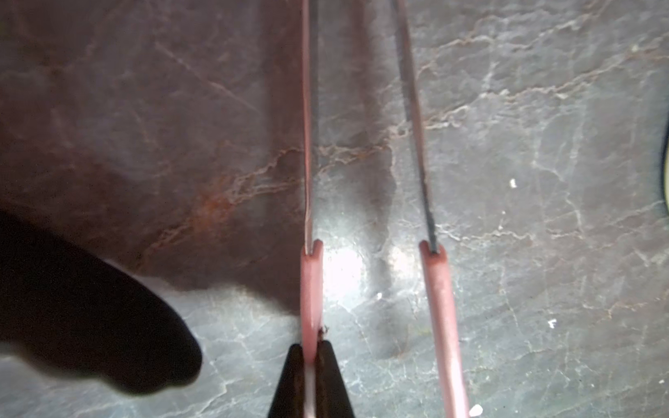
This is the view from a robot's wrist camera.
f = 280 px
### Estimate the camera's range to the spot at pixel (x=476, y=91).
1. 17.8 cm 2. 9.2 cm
2.

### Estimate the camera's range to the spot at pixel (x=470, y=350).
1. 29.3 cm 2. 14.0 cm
2.

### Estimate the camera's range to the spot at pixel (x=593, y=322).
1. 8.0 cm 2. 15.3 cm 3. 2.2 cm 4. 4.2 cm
2.

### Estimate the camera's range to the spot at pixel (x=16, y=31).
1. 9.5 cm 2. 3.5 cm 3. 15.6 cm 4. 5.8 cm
4.

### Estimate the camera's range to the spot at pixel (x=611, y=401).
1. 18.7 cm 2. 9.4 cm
1.

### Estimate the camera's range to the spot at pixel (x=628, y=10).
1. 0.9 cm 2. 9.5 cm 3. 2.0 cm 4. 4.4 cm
2.

